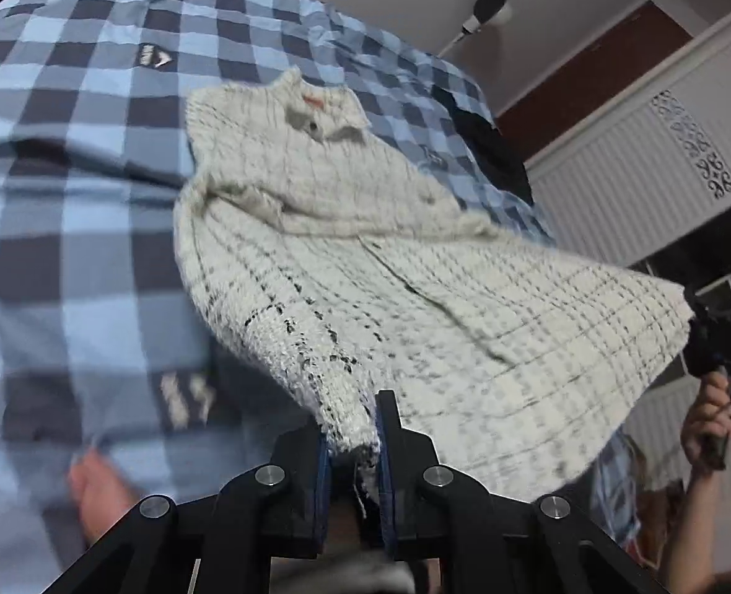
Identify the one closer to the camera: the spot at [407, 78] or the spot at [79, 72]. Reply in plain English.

Between the spot at [407, 78] and the spot at [79, 72], the lens is nearest to the spot at [79, 72].

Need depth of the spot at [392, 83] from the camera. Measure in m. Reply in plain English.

The distance between the lens and the spot at [392, 83] is 0.97 m.

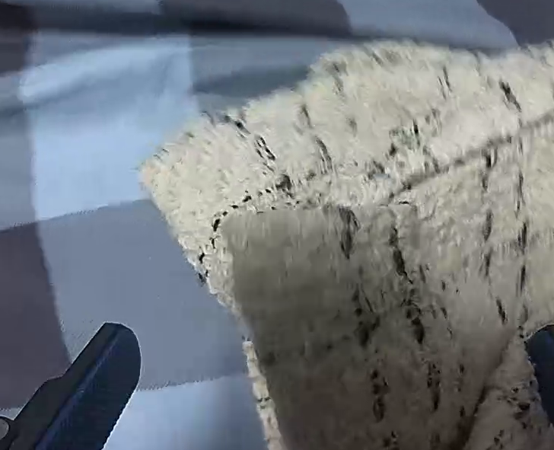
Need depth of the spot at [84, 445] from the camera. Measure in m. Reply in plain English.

The distance between the lens and the spot at [84, 445] is 0.08 m.

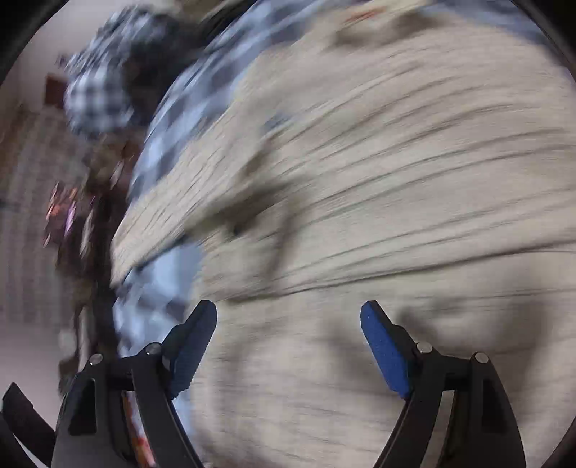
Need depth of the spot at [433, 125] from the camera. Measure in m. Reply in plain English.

The distance between the lens and the spot at [433, 125] is 0.10 m.

